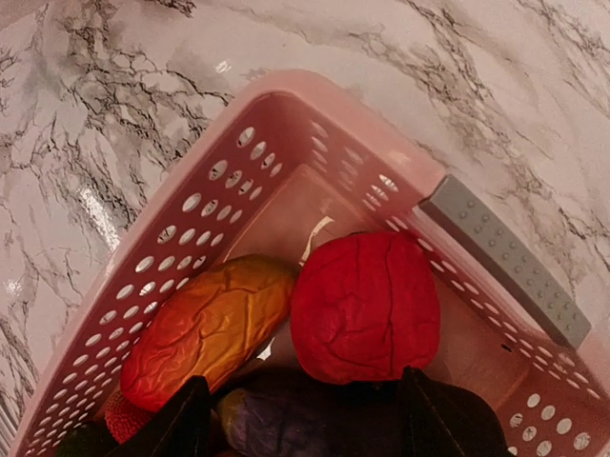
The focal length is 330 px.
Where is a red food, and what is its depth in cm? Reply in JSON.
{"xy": [365, 319], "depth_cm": 11.1}
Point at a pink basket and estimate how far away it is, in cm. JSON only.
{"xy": [297, 168], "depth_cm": 17.5}
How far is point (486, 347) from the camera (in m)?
0.159
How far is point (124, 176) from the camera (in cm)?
19.3
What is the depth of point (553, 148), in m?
0.161
